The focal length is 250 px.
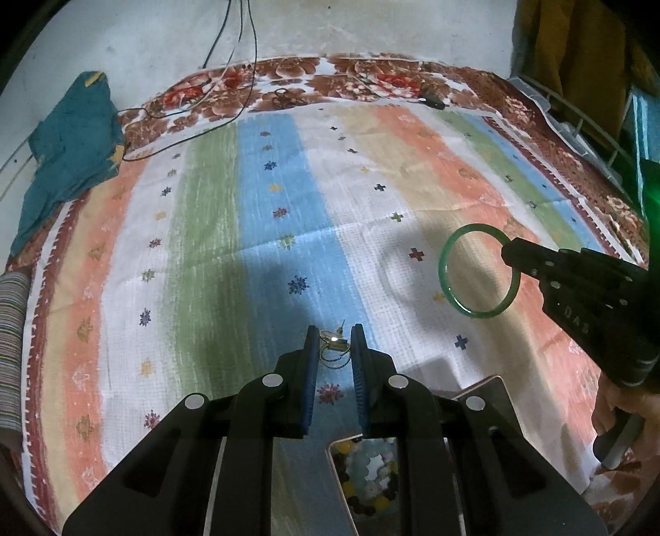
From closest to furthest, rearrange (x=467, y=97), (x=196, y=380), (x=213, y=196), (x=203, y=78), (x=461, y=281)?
(x=196, y=380)
(x=461, y=281)
(x=213, y=196)
(x=203, y=78)
(x=467, y=97)

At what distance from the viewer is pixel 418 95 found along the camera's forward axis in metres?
0.599

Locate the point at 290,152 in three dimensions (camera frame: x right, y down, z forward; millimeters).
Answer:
(-77, -207, 400)

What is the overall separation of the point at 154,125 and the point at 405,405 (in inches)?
31.80

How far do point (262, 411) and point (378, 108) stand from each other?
2.155ft

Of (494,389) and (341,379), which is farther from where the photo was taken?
(341,379)

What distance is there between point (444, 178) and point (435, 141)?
0.481 feet

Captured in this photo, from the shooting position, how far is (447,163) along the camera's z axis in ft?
1.327

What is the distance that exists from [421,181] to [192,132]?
51.2 centimetres

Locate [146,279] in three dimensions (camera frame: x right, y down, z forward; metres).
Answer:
(-0.237, 0.009, 0.255)

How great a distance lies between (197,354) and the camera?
0.705ft

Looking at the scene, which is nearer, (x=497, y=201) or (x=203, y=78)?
(x=497, y=201)

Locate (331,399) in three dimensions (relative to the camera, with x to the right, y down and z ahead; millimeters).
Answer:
(-3, 113, 205)

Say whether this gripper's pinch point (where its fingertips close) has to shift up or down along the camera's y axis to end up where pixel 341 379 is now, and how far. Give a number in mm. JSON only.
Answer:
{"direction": "down", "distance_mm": 63}

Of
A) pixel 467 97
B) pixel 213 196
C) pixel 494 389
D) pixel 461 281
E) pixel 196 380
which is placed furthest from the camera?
pixel 467 97

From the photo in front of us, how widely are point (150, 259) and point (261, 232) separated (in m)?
0.161

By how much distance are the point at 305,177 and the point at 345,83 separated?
0.473 m

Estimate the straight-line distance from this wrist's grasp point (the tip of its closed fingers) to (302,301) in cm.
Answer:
13.0

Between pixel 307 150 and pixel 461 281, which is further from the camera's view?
pixel 307 150

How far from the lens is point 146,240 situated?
0.289 meters

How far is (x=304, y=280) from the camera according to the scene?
0.269 metres

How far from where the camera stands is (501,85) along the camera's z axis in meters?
0.662

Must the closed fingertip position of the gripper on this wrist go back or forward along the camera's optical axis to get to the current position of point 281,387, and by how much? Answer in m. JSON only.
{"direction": "back", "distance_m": 0.056}

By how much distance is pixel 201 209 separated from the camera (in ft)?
1.065

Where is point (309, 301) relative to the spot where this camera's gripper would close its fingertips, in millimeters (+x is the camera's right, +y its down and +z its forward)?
(-26, -5, 126)

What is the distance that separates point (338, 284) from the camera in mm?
267

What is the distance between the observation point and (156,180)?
1.197ft
